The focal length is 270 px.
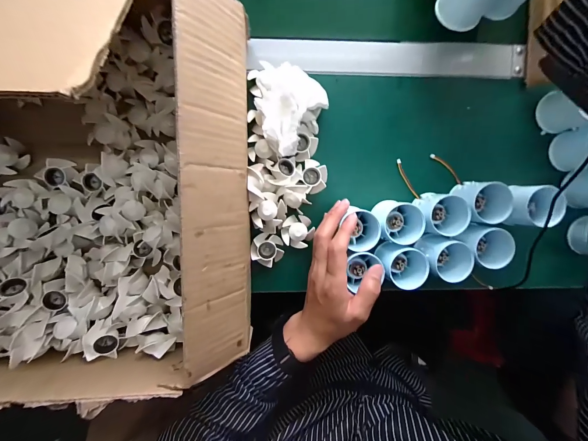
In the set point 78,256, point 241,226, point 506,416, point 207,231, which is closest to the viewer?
point 207,231

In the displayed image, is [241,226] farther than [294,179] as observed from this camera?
No

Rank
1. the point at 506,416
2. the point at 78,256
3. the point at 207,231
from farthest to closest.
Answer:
the point at 506,416
the point at 78,256
the point at 207,231

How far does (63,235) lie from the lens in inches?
12.39

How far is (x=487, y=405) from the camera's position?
0.65m

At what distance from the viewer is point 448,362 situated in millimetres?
725

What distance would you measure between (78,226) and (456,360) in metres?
0.88

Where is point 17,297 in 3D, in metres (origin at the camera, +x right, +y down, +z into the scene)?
(-0.312, 0.087, 0.301)

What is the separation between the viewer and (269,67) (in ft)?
1.12

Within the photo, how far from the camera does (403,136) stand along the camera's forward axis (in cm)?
39.5

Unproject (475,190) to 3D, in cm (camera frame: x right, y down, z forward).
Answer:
(22.4, -3.7, 33.0)

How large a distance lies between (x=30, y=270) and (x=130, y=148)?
0.18 m

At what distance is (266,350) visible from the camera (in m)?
0.36

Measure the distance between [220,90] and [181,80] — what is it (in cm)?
4.3

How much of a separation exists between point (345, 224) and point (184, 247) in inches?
6.73

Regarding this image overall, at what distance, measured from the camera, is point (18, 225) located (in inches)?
12.30

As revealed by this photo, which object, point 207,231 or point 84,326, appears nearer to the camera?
point 207,231

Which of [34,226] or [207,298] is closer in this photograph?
[207,298]

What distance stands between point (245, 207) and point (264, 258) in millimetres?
86

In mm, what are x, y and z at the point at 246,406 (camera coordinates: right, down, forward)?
(-62, 241, 347)

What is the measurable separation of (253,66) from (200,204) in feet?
0.70

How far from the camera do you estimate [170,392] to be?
0.868ft

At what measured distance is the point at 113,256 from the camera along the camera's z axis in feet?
1.06
